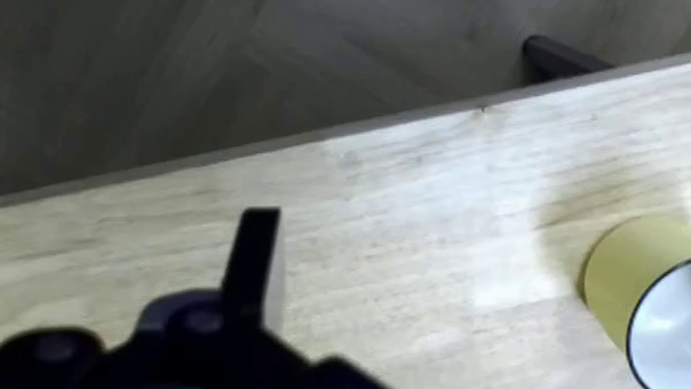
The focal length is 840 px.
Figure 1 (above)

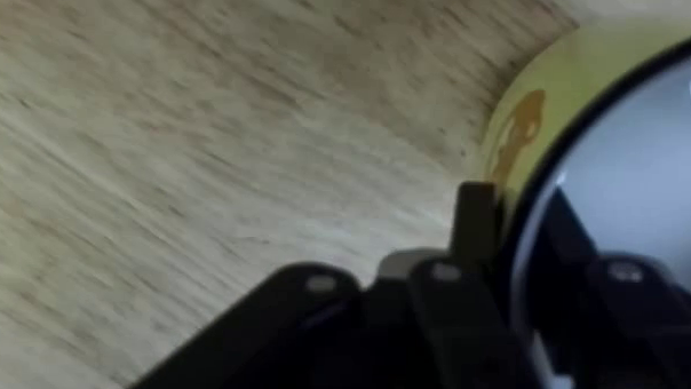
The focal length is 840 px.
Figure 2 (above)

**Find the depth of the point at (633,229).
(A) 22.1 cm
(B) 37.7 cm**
A

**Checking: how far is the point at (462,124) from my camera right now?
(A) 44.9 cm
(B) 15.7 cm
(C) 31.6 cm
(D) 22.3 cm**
D

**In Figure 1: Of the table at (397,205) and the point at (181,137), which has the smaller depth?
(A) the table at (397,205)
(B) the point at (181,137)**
A

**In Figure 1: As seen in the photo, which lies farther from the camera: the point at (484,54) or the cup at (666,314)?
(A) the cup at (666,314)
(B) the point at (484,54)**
B

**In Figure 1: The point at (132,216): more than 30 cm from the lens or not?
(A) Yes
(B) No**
A

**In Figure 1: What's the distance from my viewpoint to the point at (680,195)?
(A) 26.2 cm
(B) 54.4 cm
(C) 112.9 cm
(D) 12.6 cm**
B

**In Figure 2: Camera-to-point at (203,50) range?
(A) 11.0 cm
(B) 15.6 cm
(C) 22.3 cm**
C

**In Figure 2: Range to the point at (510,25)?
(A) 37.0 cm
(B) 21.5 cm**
B

